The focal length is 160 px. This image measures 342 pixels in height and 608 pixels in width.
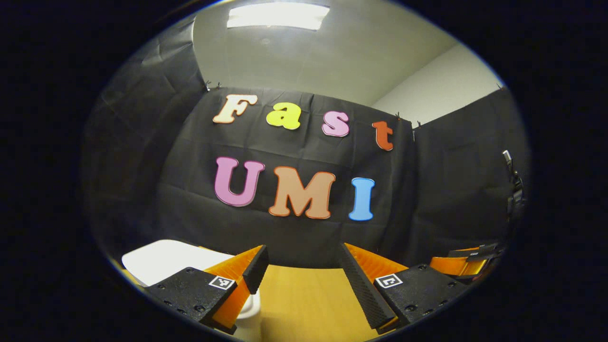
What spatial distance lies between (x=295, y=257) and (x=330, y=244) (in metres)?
0.21

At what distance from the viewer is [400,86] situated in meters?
1.39

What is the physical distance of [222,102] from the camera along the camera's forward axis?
2.908 feet

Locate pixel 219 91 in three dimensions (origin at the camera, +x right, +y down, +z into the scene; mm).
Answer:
(-681, -748, 909)

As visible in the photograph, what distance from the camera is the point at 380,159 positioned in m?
0.90

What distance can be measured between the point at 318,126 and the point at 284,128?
22.7 centimetres

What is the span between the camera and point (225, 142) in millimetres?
836

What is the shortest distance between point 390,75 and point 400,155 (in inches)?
56.81

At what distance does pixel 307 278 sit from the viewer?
0.56 meters

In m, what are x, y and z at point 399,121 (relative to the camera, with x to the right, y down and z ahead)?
(0.799, -0.487, 1.003)

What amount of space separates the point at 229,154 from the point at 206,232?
564mm

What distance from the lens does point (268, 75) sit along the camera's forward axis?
165.3 cm

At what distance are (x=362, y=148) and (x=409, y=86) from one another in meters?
1.47

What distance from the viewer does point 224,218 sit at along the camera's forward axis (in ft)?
2.39

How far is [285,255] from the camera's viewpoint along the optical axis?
69.8 centimetres

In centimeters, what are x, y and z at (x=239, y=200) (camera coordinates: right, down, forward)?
(-35.6, 17.6, 76.3)

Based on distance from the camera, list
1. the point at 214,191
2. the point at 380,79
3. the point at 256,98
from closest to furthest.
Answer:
the point at 214,191, the point at 256,98, the point at 380,79

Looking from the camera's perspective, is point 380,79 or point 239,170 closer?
point 239,170

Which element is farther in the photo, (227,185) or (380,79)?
(380,79)

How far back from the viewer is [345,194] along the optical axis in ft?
2.72

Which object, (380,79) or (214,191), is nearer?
(214,191)

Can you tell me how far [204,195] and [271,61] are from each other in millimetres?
1881

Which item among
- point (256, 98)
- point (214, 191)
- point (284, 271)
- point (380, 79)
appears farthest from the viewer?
point (380, 79)
